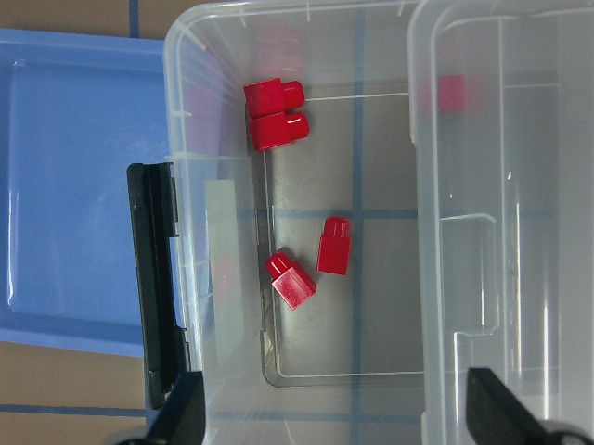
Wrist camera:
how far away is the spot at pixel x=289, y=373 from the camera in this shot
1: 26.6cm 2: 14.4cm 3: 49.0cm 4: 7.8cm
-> 3
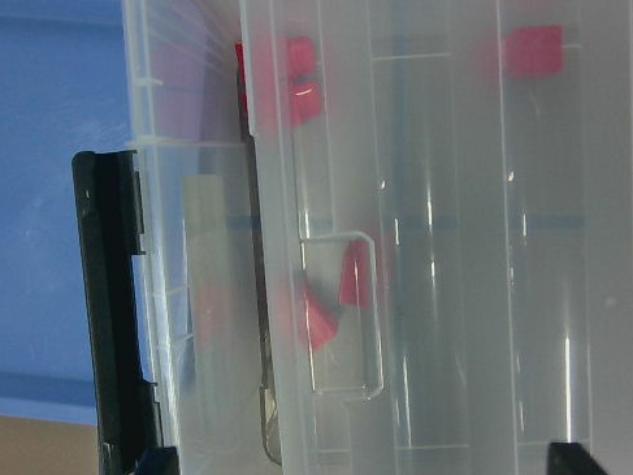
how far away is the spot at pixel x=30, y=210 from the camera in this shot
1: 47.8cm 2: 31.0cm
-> 1
